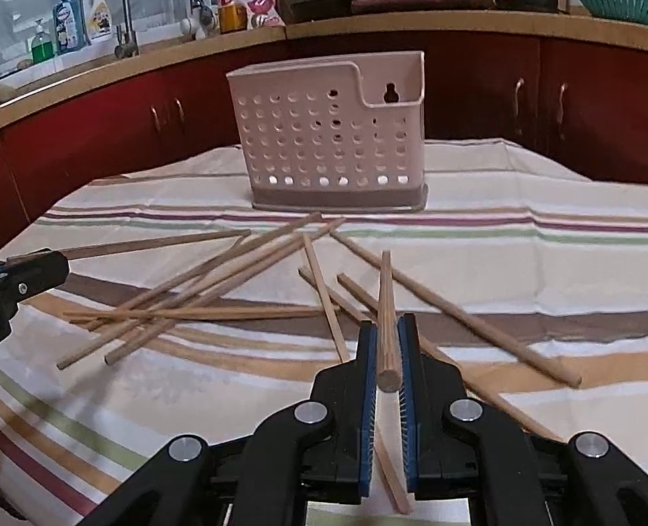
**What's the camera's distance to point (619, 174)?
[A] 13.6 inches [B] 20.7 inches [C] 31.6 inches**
[B]

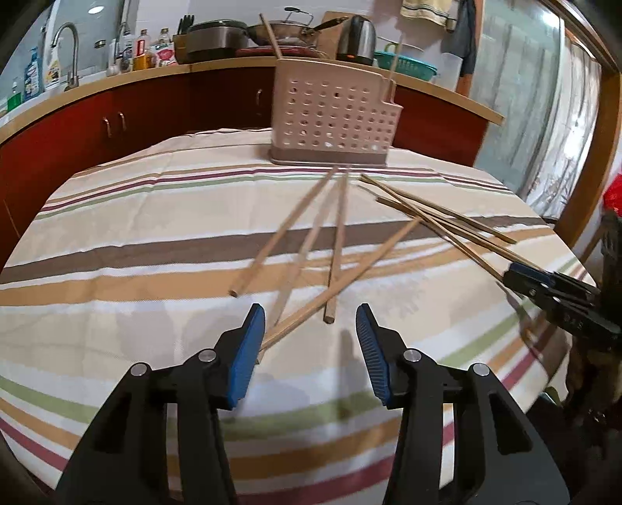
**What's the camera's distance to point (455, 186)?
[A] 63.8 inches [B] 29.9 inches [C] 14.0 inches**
[C]

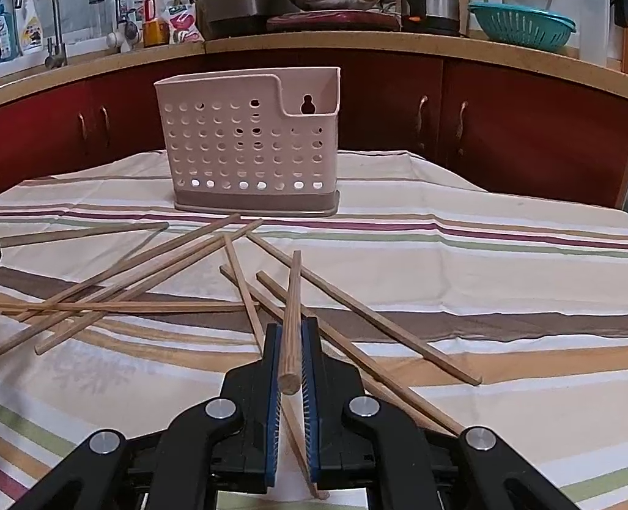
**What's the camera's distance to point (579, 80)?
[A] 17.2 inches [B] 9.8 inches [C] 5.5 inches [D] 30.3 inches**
[A]

